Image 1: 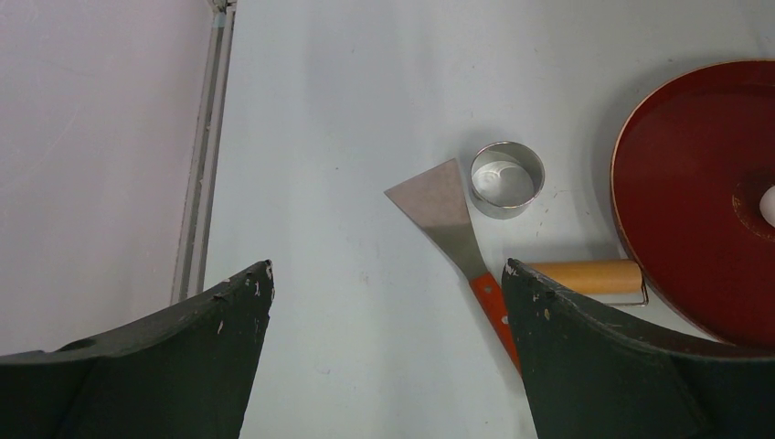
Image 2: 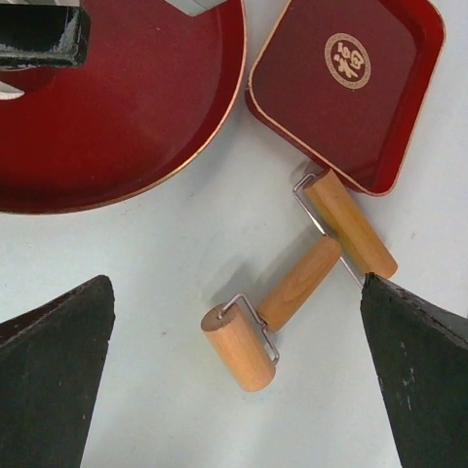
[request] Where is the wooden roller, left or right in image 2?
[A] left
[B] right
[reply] B
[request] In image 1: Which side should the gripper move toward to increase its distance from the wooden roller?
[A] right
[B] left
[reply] B
